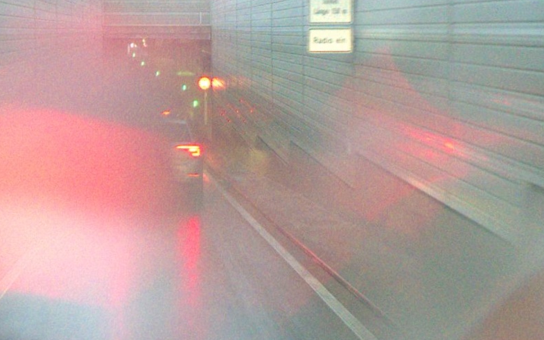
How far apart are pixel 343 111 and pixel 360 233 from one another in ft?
7.64

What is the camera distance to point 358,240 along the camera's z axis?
13293mm

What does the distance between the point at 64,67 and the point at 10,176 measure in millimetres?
10960

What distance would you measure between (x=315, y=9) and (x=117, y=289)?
646cm

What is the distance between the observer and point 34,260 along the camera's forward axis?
11535 millimetres

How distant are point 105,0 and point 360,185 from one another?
3594cm

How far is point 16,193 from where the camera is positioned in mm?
16597

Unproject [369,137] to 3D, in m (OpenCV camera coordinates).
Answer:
(1.29, -0.42, 15.14)

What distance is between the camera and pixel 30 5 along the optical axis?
18.4 meters

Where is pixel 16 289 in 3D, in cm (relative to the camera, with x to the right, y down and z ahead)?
(-222, 99, 962)

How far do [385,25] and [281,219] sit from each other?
2844 millimetres

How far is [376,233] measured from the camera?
15152mm

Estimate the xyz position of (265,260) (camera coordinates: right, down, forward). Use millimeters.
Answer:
(-100, 1138, 15030)

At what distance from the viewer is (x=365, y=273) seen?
49.7 feet

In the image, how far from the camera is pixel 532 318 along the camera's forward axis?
8.52m

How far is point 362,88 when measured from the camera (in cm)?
1517

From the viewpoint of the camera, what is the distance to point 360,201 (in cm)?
1521

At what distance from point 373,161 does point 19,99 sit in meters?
5.55
